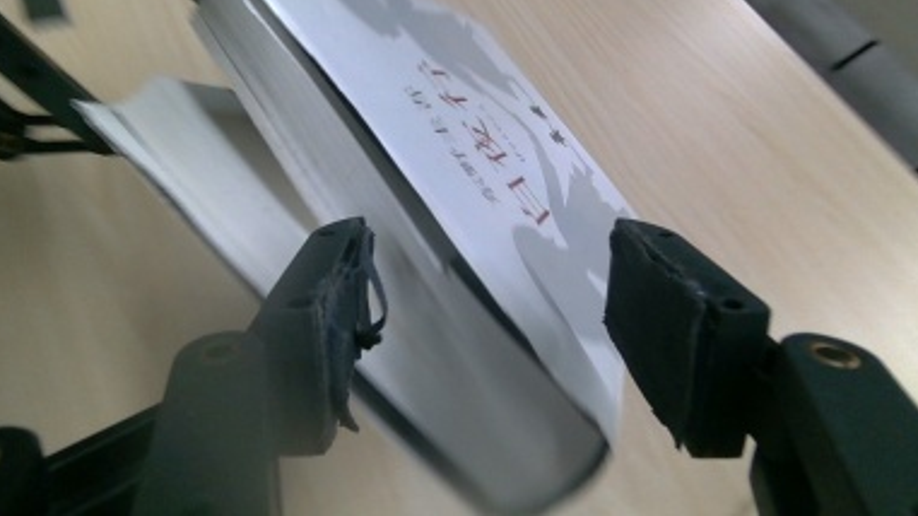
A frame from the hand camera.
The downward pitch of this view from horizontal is 62 degrees.
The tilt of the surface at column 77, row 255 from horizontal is 0 degrees.
